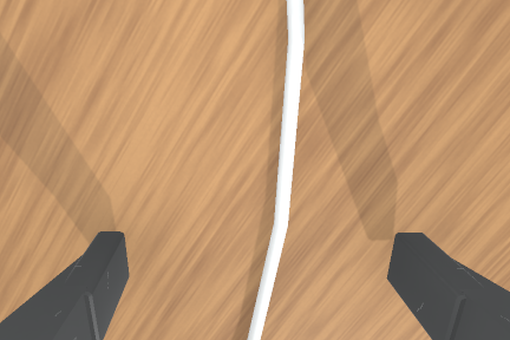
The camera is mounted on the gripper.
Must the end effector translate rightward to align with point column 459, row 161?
Yes
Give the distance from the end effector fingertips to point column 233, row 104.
4cm
